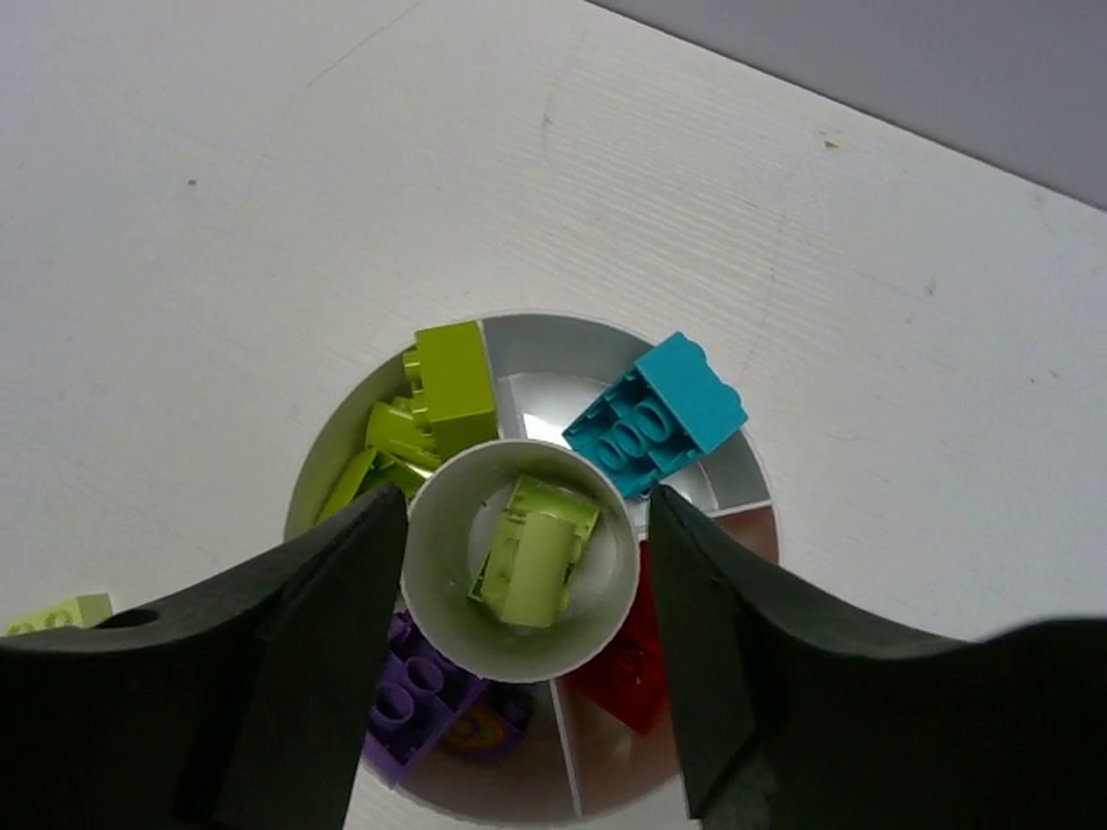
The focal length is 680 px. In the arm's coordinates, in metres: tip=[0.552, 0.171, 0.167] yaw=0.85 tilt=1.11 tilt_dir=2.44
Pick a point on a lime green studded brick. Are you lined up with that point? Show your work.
Lime green studded brick: at (94, 606)
Going straight down, the gripper lands at: (538, 518)
Gap right in the image: about -0.195 m
Gap up in the image: about -0.030 m
Image right, in the arm's axes = (cos(yaw), sin(yaw)) = (cos(0.85), sin(0.85)) = (0.660, 0.751)
Image up, in the arm's axes = (-sin(yaw), cos(yaw)) = (-0.751, 0.660)
Move = gap right * image right + gap up * image up = -0.195 * (0.660, 0.751) + (-0.030) * (-0.751, 0.660) = (-0.106, -0.166) m
Goal = tip + move = (0.552, 0.171) + (-0.106, -0.166) = (0.446, 0.005) m
Length of the move = sqrt((-0.106)^2 + (-0.166)^2) = 0.197 m
Lined up (within 0.02 m)? 0.197 >= 0.02, so no
